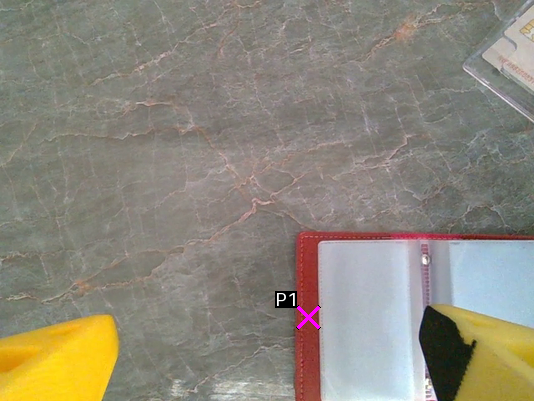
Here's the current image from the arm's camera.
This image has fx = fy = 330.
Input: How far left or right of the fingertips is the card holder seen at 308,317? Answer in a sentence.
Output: Seen from the wrist camera, the card holder seen at 308,317 is offset from the fingertips by 2.6cm right.
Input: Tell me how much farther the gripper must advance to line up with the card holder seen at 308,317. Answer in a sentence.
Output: Only counting the approach direction, the card holder seen at 308,317 is forward of the fingertip plane by 8.3cm.
